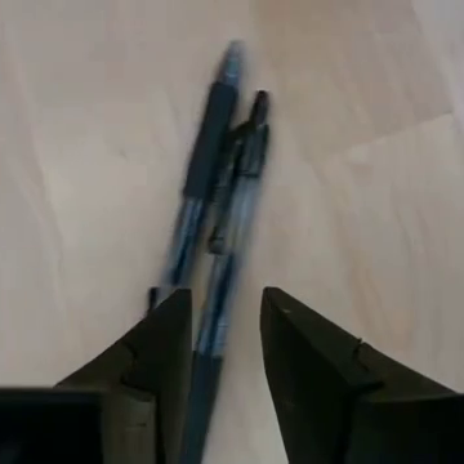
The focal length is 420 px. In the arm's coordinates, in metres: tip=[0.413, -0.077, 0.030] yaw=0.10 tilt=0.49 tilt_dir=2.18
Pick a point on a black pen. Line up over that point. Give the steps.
Black pen: pixel (222, 97)
Going straight down, the gripper lands at: (246, 299)
Offset right in the picture: about -0.006 m
Offset up in the picture: about 0.069 m
Picture right, in the arm's axes = (cos(yaw), sin(yaw)) = (cos(0.10), sin(0.10)) = (0.995, 0.100)
Picture up, in the arm's axes = (-sin(yaw), cos(yaw)) = (-0.100, 0.995)
Move = offset right * picture right + offset up * picture up = -0.006 * (0.995, 0.100) + 0.069 * (-0.100, 0.995) = (-0.013, 0.068) m
Target = tip + move = (0.413, -0.077) + (-0.013, 0.068) = (0.400, -0.009) m
Distance to move = sqrt((-0.013)^2 + 0.068^2) = 0.069 m
Lined up to begin with (within 0.02 m)? 0.069 >= 0.02, so no
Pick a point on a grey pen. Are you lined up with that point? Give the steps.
Grey pen: pixel (242, 173)
Going straight down, the gripper lands at: (246, 299)
Offset right in the picture: about 0.000 m
Offset up in the picture: about 0.043 m
Picture right, in the arm's axes = (cos(yaw), sin(yaw)) = (cos(0.10), sin(0.10)) = (0.995, 0.100)
Picture up, in the arm's axes = (-sin(yaw), cos(yaw)) = (-0.100, 0.995)
Move = offset right * picture right + offset up * picture up = 0.000 * (0.995, 0.100) + 0.043 * (-0.100, 0.995) = (-0.004, 0.043) m
Target = tip + move = (0.413, -0.077) + (-0.004, 0.043) = (0.409, -0.034) m
Distance to move = sqrt((-0.004)^2 + 0.043^2) = 0.043 m
Lined up (within 0.02 m)? 0.043 >= 0.02, so no
